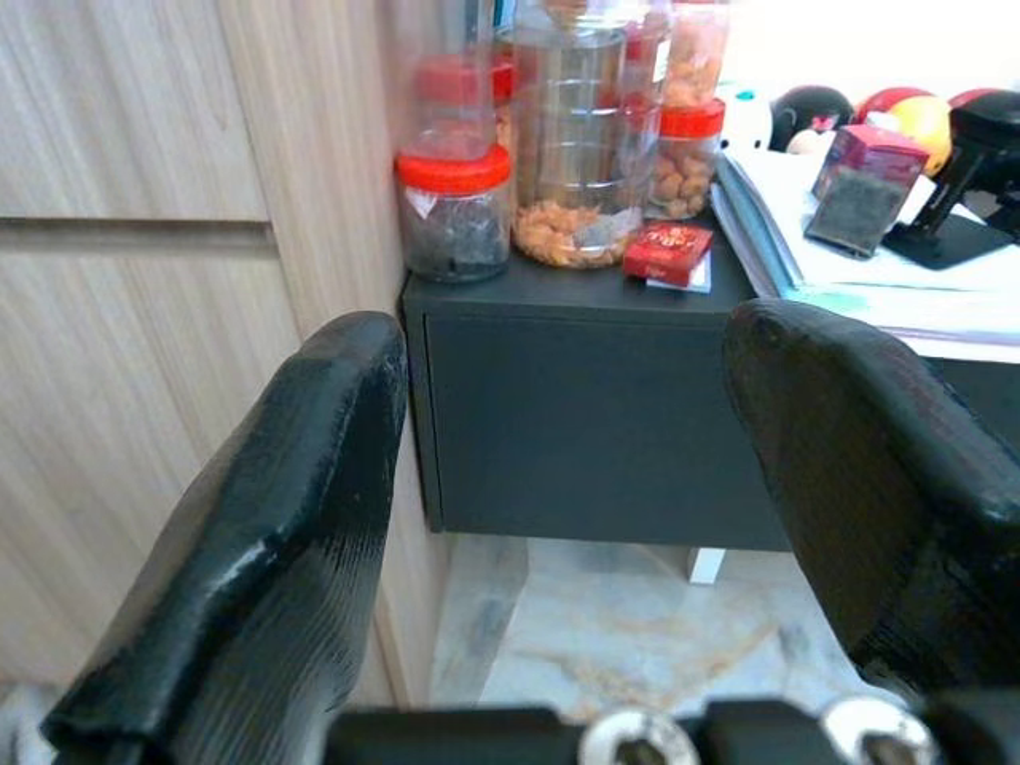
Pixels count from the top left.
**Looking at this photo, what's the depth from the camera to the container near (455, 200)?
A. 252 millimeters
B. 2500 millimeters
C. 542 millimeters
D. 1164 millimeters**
C

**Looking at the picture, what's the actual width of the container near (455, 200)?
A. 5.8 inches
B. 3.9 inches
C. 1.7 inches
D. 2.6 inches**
B

